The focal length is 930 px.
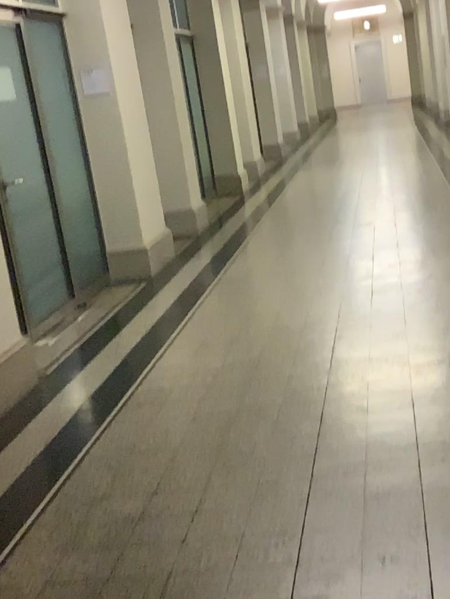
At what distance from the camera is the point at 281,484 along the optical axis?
3.46m

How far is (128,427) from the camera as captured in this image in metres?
4.32

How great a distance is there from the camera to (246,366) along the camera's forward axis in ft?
16.2

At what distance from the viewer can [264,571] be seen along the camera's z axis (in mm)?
2861

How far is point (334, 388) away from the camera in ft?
14.4

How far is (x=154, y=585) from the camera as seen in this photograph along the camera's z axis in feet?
9.50

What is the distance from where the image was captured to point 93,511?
351 cm

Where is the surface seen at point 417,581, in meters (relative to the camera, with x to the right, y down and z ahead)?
(0.55, 0.80, 2.66)

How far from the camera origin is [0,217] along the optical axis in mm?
5035

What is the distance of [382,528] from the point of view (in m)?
3.00
